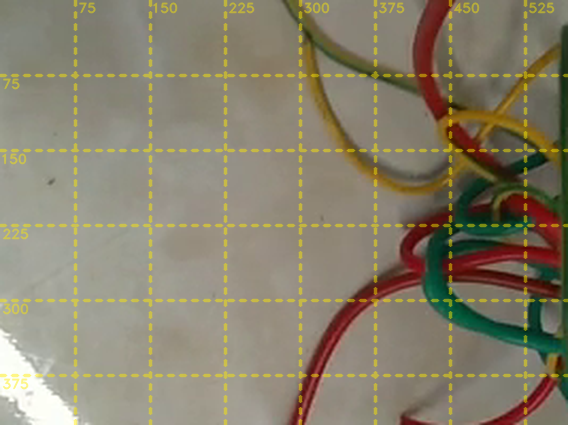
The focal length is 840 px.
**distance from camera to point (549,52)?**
16.5 cm.

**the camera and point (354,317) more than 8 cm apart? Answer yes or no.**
Yes.

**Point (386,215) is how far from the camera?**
17.4 cm.

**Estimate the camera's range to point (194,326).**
17.5 cm.

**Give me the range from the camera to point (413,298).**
18.5 cm.

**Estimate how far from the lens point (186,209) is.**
16.3 cm.

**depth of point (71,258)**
16.2 cm.

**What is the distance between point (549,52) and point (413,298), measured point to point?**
5.9 cm.

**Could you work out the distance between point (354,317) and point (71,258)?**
6.1 cm.

